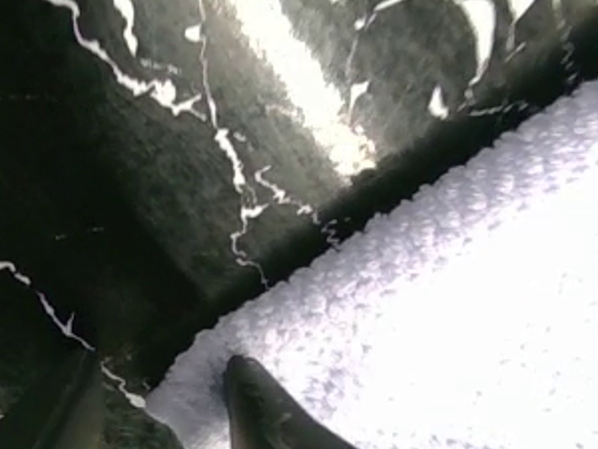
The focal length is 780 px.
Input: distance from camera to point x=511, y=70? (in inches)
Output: 6 in
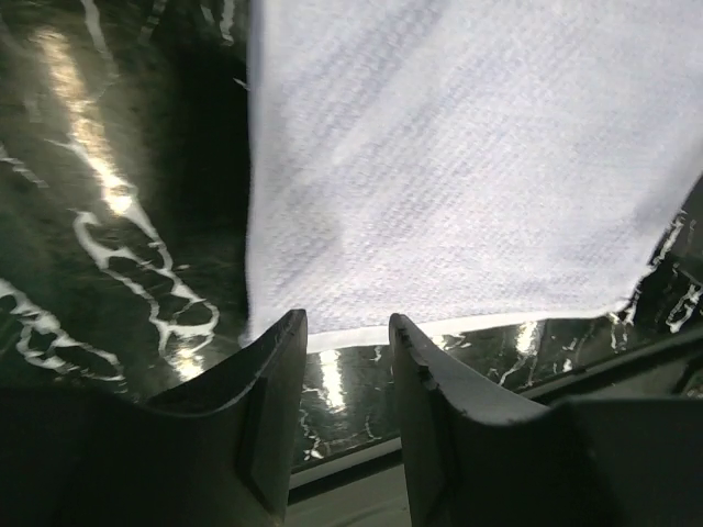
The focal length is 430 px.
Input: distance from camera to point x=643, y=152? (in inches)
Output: 8 in
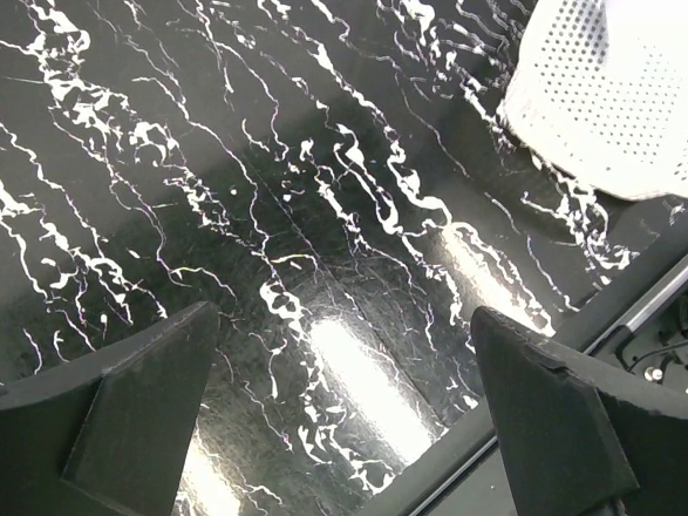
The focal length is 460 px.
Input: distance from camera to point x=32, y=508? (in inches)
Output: 3 in
